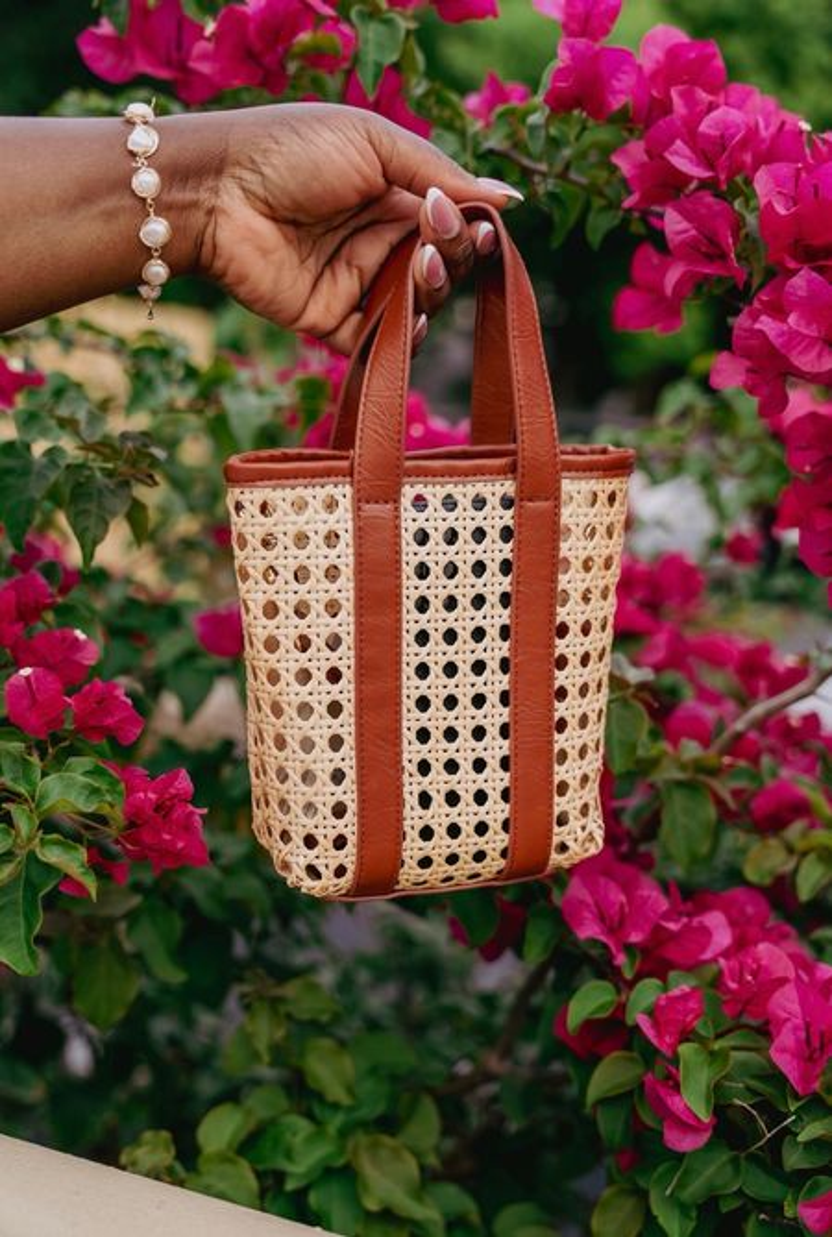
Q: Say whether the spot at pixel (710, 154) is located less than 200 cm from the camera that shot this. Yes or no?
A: yes
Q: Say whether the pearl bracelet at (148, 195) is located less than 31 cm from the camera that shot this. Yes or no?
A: no
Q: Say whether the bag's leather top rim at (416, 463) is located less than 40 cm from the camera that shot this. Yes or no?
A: no
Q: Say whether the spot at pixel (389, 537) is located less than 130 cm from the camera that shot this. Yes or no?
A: yes
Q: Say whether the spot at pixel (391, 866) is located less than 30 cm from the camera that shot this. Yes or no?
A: no
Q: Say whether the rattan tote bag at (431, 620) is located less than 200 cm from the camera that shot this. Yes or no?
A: yes
